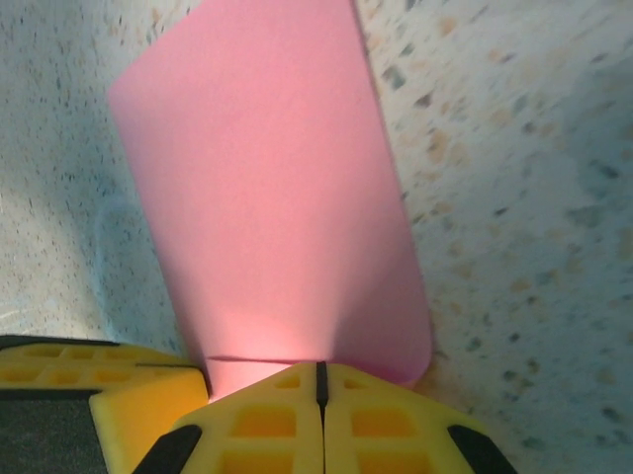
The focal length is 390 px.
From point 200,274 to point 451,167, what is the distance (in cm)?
8.7

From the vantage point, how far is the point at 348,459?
5.4 cm

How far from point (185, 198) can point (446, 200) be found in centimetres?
8.3

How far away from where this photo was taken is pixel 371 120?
77mm

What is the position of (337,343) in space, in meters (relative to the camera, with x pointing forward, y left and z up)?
(0.095, -0.005, -0.025)

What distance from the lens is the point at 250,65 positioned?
93mm

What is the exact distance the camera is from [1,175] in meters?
0.235

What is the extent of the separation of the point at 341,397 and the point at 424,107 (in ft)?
0.182

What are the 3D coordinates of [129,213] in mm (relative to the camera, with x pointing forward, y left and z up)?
(146, 72, 10)

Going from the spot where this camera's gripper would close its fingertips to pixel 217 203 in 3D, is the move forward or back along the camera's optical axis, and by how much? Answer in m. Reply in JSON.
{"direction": "forward", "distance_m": 0.019}

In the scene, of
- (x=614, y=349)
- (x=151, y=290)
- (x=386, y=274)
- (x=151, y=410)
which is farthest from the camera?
(x=151, y=290)

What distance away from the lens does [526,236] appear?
0.211 ft

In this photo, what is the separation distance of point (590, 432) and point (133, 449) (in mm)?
109

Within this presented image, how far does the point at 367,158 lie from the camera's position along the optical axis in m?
0.079

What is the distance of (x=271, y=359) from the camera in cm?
11.2

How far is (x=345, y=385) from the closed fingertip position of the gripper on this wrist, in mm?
15

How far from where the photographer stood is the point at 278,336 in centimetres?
10.7

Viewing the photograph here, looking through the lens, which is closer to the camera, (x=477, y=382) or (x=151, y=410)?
(x=477, y=382)

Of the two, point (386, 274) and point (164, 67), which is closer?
point (386, 274)

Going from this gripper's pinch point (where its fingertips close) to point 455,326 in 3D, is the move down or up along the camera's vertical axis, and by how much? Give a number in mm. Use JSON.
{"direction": "up", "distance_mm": 18}

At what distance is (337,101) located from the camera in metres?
0.081

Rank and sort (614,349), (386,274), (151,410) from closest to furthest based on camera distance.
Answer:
1. (614,349)
2. (386,274)
3. (151,410)

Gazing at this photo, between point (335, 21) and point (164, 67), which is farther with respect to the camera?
point (164, 67)

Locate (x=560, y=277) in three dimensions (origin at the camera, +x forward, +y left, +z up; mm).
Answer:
(63, -40, -6)

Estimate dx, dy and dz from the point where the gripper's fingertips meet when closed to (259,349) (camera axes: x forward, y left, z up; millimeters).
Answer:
(21, 19, 3)

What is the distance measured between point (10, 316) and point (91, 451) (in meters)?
0.267

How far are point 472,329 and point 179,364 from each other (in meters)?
0.101
